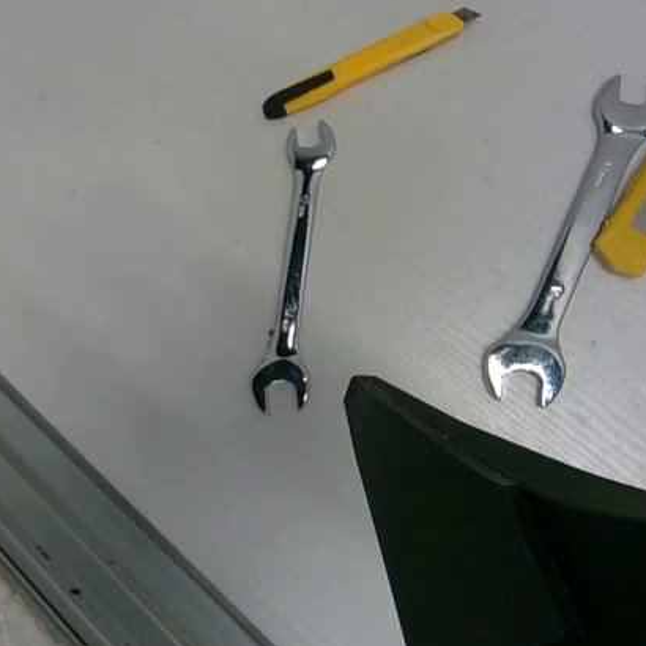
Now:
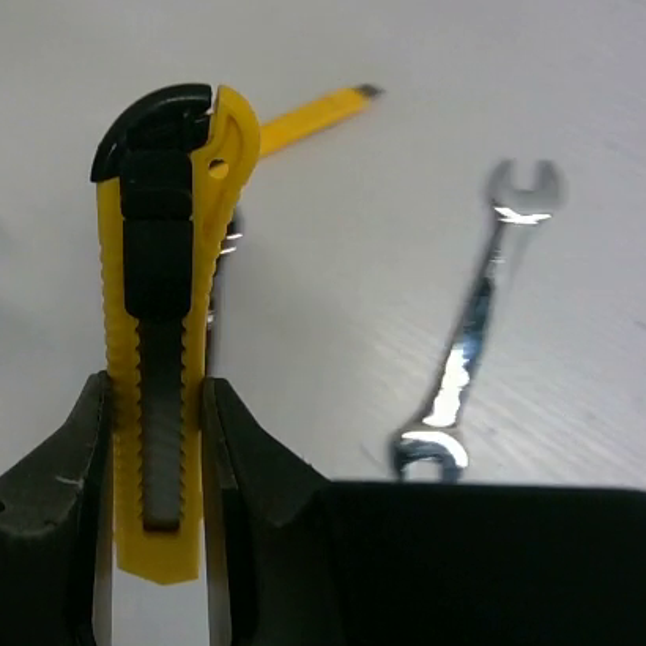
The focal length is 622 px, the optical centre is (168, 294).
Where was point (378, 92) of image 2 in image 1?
[474, 16]
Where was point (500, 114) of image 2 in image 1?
[605, 32]
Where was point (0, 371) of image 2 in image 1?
[91, 287]
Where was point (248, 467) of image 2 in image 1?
on the gripper
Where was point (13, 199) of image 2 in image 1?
[111, 127]
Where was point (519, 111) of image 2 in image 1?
[626, 28]
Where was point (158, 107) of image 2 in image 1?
moved
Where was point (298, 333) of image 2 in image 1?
[390, 248]
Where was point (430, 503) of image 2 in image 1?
on the gripper
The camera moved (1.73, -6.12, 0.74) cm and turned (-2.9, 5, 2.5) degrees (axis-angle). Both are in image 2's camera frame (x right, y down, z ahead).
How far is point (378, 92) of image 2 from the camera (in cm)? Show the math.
In image 1: (474, 16)
Lens distortion: small
Corrected for the turn = (474, 16) rotated by (2.9, -5, -2.5) degrees = (403, -23)
Parallax in y = -23 − 92 = -115 px
Pixels from centre = -23 − 294 = -317 px
Depth = (focal length × move down − pixels from centre × move ahead) ÷ parallax = (622 × (-6.12) − (-317) × 0.74) ÷ (-115) = (-3806.64 − (-234.58)) ÷ (-115) = -3572.06 ÷ (-115) = 31.1 cm
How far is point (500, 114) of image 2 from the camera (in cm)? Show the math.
In image 1: (605, 32)
Lens distortion: too large to triangulate
Depth ≈ 28.8 cm
